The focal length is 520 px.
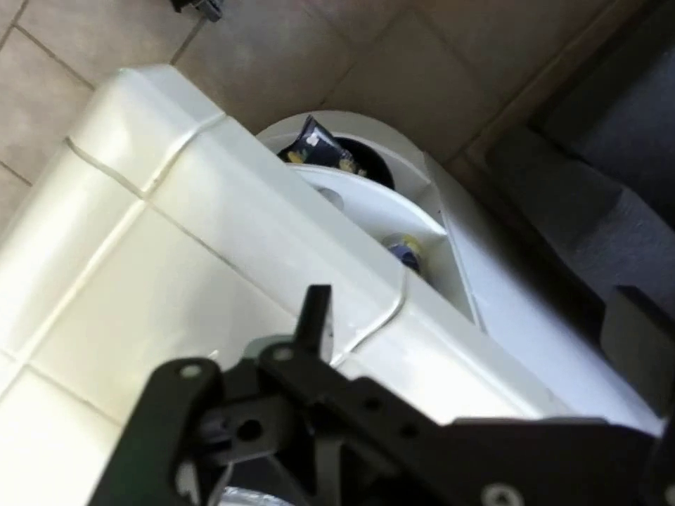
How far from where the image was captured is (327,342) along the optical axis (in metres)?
0.15

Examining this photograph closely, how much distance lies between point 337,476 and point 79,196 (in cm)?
26.6

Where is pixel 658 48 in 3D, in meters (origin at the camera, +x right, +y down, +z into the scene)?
(0.417, -0.266, 0.646)

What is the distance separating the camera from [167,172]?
11.77 inches

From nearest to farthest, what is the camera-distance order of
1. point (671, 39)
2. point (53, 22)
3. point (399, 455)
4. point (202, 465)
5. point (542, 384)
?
point (399, 455) < point (202, 465) < point (542, 384) < point (671, 39) < point (53, 22)

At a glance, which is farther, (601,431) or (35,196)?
(35,196)

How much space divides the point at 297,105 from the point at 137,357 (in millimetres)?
854

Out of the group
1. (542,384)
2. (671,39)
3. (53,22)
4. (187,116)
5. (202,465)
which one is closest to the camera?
(202,465)

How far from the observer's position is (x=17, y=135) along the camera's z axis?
1273 millimetres

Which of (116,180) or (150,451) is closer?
(150,451)

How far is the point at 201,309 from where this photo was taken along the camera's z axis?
0.33m

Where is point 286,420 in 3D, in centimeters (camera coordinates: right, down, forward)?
(-1.0, 3.5, 10.8)

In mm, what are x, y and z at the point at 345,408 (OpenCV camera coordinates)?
(1, 27, 90)

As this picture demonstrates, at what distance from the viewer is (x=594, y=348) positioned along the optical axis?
2.546ft

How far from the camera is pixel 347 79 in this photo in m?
1.08

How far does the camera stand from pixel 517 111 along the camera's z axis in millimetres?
1047

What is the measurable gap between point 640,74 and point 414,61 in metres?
0.48

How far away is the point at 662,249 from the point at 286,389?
0.60 m

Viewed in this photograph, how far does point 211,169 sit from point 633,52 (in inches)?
26.18

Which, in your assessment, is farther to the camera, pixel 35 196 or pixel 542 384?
pixel 542 384

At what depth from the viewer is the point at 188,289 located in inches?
12.90

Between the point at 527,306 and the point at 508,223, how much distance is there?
521mm

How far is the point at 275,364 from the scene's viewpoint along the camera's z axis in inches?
4.45
